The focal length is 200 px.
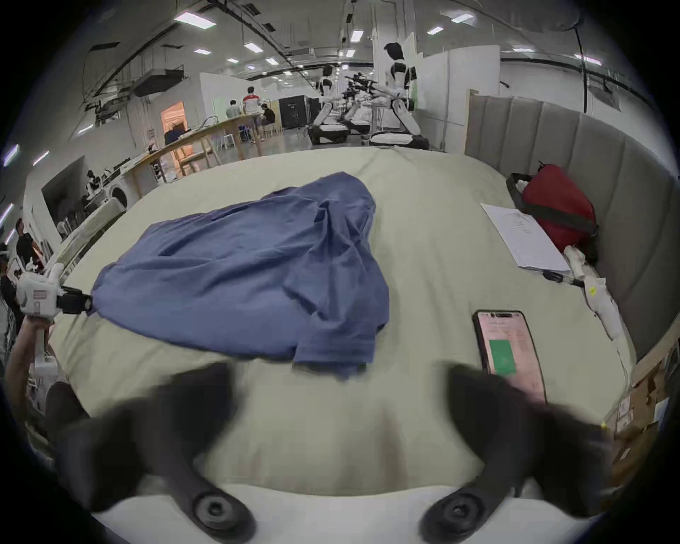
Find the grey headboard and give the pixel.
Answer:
(588, 147)

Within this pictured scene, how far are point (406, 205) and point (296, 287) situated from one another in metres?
0.283

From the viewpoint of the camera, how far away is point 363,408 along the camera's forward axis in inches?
5.54

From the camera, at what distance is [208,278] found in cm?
24.1

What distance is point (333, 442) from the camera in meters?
0.121

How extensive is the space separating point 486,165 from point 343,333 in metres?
0.910

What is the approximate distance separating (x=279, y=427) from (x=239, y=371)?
0.220 feet

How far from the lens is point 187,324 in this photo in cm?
19.1

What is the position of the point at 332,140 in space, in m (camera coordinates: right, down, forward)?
(-0.134, -2.313, 3.051)

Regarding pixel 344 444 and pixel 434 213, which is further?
pixel 434 213

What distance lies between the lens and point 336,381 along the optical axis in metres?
0.159

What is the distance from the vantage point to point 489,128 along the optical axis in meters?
0.529

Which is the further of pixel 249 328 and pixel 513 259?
pixel 513 259

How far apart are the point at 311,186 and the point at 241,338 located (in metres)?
0.311

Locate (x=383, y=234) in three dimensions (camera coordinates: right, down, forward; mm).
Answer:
(67, -59, 304)

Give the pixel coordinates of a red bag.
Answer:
(559,209)

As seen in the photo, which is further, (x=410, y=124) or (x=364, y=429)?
(x=410, y=124)

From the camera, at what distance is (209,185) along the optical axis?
2.076 feet

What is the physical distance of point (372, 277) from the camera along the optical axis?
219 millimetres

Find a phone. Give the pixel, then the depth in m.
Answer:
[508,350], 0.150 m
